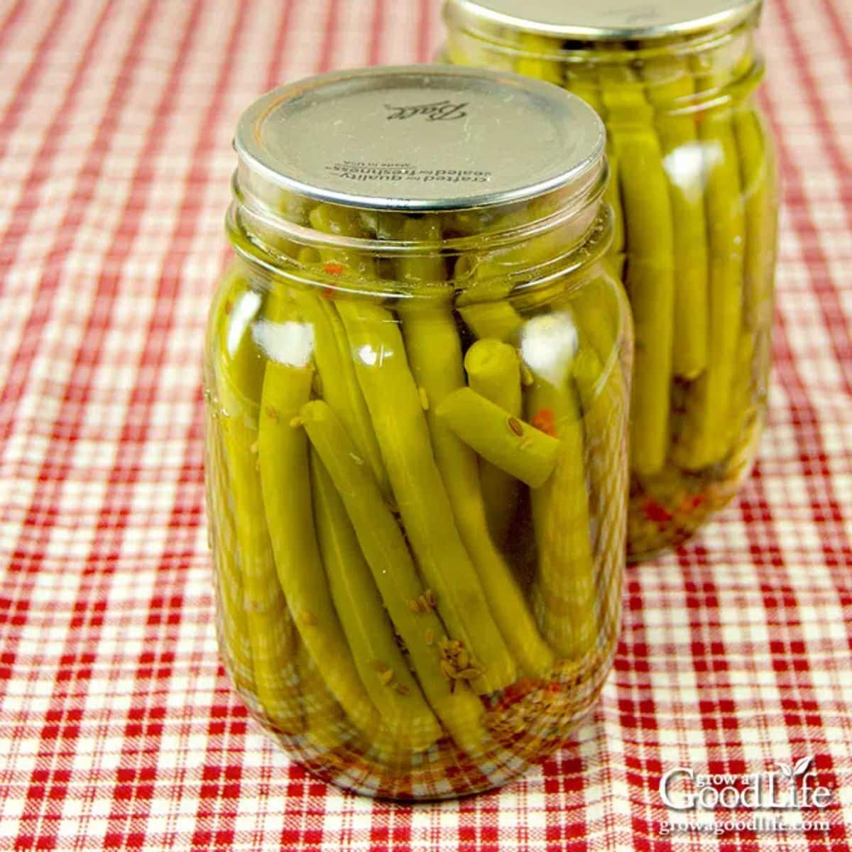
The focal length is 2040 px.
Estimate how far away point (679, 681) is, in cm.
45.3
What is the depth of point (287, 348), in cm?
37.8
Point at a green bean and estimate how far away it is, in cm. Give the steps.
Pixel: (248, 512)
Opposite edges: (235, 281), (280, 731)
Apparent span = sqrt((280 - 235)**2 + (731 - 281)**2) = 452 px
Actual span ~ 8.7 cm
Distance from the camera = focal length * actual span / apparent span = 2040 * 8.7 / 452 = 39.3 cm
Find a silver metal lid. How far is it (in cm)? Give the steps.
Pixel: (422, 137)
Opposite edges: (238, 137), (603, 140)
Apparent span = sqrt((603 - 238)**2 + (140 - 137)**2) = 365 px
Actual span ~ 6.8 cm
Distance from the camera = focal length * actual span / apparent span = 2040 * 6.8 / 365 = 38.0 cm
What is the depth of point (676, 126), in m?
0.44
